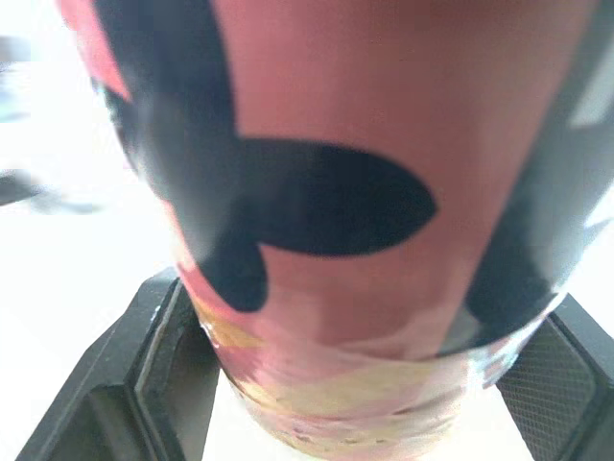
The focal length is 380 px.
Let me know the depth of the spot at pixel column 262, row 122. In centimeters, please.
Depth: 3.7 centimeters.
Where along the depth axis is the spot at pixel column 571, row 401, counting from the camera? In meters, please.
It's about 0.060 meters away.
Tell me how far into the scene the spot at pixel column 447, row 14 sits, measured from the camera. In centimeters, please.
Around 3.0 centimeters.
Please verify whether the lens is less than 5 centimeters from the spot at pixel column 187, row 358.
no
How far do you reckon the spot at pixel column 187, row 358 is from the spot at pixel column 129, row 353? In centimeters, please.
I'd say 1.0 centimeters.
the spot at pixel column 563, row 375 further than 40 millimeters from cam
yes
